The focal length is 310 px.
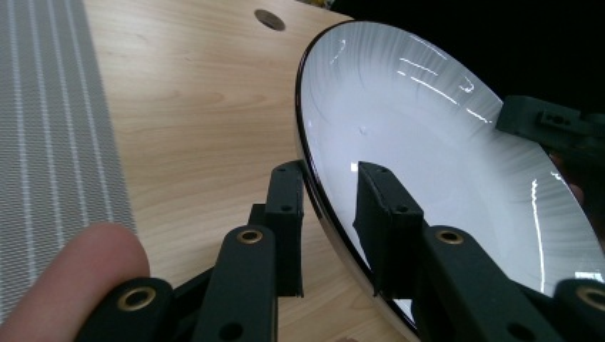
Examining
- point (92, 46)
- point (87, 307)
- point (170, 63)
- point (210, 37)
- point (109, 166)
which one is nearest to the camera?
point (87, 307)

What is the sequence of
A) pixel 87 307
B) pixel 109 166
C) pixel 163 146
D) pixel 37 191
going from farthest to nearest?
pixel 163 146
pixel 109 166
pixel 37 191
pixel 87 307

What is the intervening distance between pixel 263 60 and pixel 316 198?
32.2cm

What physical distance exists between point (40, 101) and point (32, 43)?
0.061 metres

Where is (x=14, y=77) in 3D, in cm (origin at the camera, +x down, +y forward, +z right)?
(-6.5, 21.2, -19.8)

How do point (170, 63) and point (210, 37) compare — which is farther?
point (210, 37)

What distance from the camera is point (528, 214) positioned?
0.186 m

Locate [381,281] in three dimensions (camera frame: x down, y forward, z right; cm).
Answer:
(2.8, 7.9, 2.0)

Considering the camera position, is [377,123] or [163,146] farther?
[163,146]

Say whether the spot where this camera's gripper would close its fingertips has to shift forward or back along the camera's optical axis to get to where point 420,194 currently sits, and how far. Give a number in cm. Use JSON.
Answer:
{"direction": "forward", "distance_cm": 5.7}

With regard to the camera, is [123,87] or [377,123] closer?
[377,123]

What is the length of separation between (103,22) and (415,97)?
0.286 metres

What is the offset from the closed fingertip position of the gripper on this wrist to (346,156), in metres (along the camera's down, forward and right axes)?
(-0.015, 0.047, 0.013)

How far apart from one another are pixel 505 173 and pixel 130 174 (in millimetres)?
249

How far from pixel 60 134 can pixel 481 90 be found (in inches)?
11.18

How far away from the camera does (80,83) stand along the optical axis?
0.769 feet

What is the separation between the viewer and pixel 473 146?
20.1 centimetres

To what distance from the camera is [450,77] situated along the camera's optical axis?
0.680 feet

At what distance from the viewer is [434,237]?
0.226 ft

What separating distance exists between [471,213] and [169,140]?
220 millimetres

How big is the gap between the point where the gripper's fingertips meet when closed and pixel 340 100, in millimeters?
75

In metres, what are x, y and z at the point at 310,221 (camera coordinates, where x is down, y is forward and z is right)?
(0.043, 0.267, 0.007)

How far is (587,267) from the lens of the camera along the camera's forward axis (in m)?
0.166

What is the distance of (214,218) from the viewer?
0.225m

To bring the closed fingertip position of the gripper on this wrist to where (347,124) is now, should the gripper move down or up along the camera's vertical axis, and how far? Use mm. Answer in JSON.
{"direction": "up", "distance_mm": 33}

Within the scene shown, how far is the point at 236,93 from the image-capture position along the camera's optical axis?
0.317 m

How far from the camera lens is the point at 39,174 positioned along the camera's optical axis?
18.4cm
